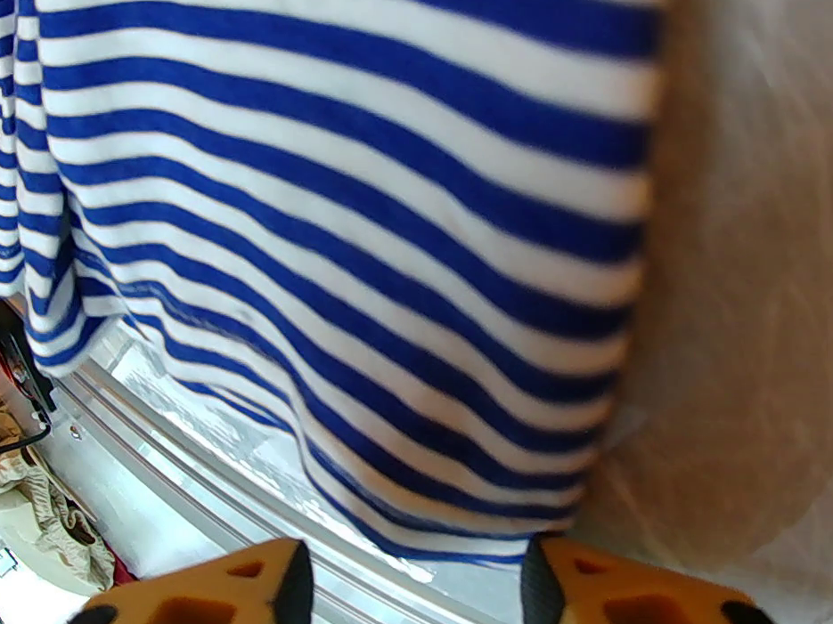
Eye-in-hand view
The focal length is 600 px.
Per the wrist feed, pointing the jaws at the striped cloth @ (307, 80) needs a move up.
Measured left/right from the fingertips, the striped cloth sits 0.5 in left.
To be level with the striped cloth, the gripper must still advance 0.5 in.
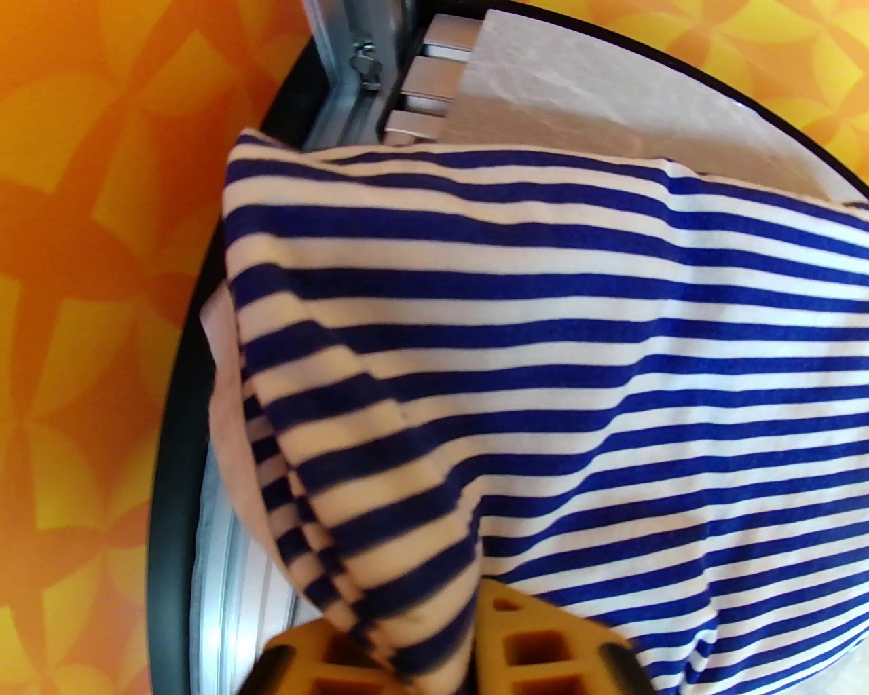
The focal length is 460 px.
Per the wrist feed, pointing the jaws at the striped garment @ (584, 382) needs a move up.
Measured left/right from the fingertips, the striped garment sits 1.6 in right.
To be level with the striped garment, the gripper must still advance 1.1 in.
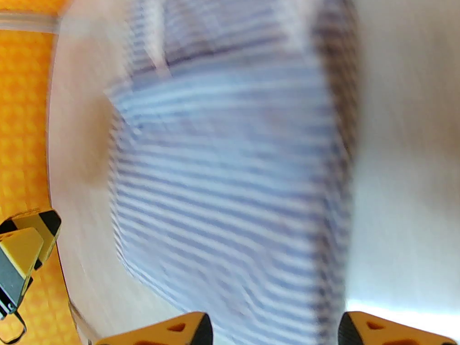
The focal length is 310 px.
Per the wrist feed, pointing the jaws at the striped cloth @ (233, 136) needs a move up.
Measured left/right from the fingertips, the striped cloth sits 0.9 in left.
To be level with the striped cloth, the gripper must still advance 4.6 in.
